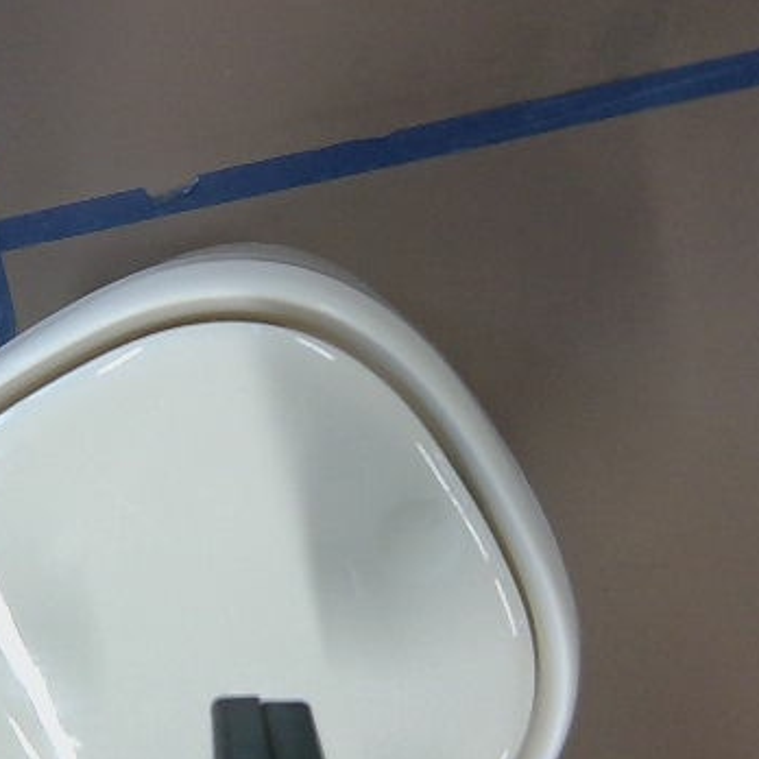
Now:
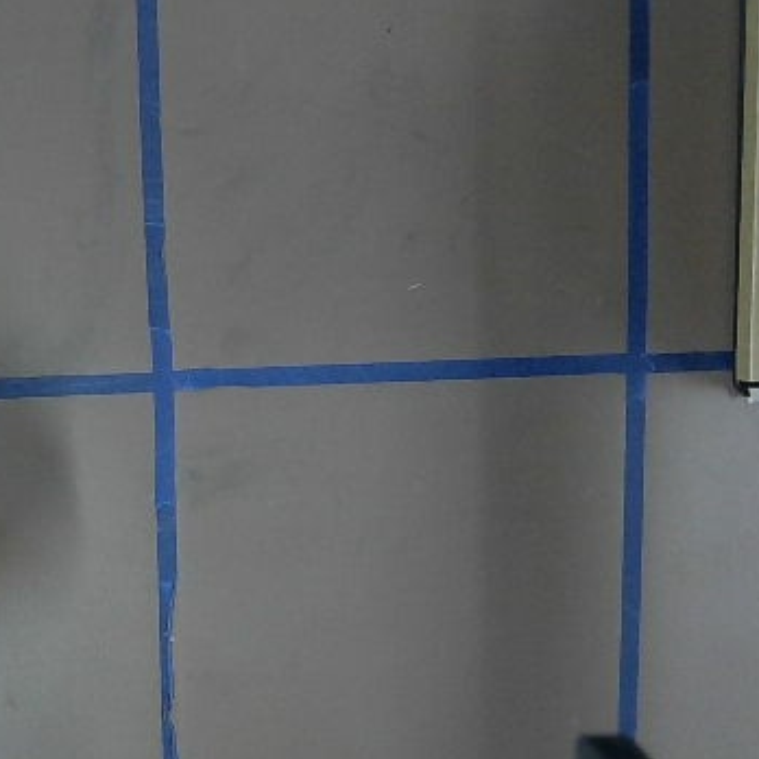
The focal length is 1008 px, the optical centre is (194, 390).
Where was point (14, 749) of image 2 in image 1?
[593, 700]
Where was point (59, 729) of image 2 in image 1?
[665, 663]
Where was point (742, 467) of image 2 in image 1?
out of view
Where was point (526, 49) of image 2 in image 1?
out of view
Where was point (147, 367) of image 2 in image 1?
out of view
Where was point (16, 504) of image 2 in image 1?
[562, 314]
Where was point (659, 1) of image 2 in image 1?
out of view
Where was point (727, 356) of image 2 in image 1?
out of view
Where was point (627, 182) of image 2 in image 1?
out of view
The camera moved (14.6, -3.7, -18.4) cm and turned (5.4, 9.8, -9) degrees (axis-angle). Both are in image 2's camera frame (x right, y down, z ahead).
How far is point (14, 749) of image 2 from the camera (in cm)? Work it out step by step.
In image 1: (593, 700)
Lens distortion: small
Without the rotation = (593, 700) rotated by (-5.4, -9.8, 9) degrees = (357, 835)
Disparity in x = 357 - 14 = 343 px
Pixels from centre = 357 - 194 = 163 px
Depth = (focal length · move right - pixels from centre · move ahead) / disparity = (1008 · 14.6 - 163 · (-18.4)) / 343 = (14716.8 - (-2999.2)) / 343 = 17716 / 343 = 51.7 cm
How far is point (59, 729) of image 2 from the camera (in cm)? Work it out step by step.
In image 1: (665, 663)
Lens distortion: small
Without the rotation = (665, 663) rotated by (-5.4, -9.8, 9) degrees = (428, 804)
Disparity in x = 428 - 59 = 369 px
Pixels from centre = 428 - 194 = 234 px
Depth = (focal length · move right - pixels from centre · move ahead) / disparity = (1008 · 14.6 - 234 · (-18.4)) / 369 = (14716.8 - (-4305.6)) / 369 = 19022.4 / 369 = 51.6 cm
